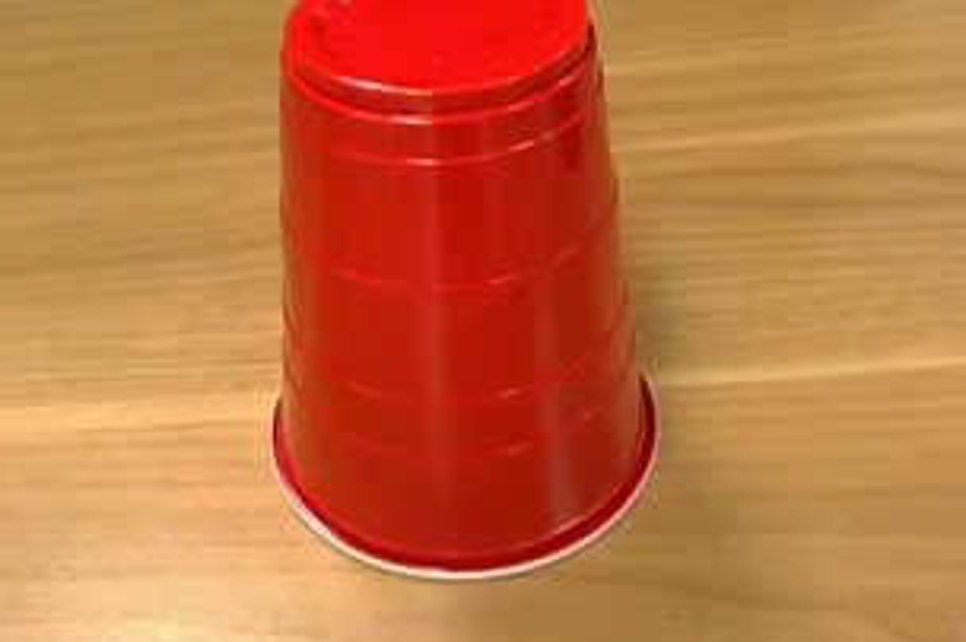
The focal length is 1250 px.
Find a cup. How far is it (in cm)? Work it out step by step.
Position in the image: (462, 417)
Edge pixels: (284, 263), (621, 263)
Span in the image = 621 − 284 = 337 px
Actual span ≈ 7.1 cm
Distance from the camera = focal length × actual span / span in the image = 1250 × 7.1 / 337 = 26.3 cm
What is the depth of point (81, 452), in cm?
31.2
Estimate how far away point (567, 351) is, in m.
0.26
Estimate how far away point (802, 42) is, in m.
0.45
